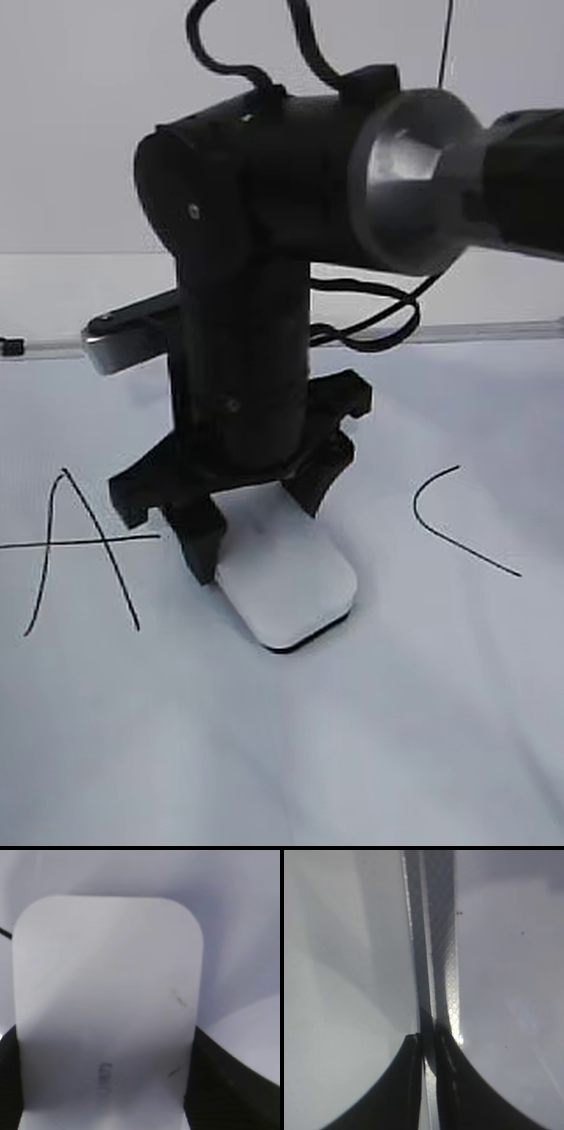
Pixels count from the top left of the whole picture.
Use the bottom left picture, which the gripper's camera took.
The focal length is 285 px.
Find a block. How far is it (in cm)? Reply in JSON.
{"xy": [105, 1008], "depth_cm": 9.6}
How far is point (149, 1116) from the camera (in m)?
0.106
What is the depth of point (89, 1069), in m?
0.101
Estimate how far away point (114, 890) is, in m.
0.116
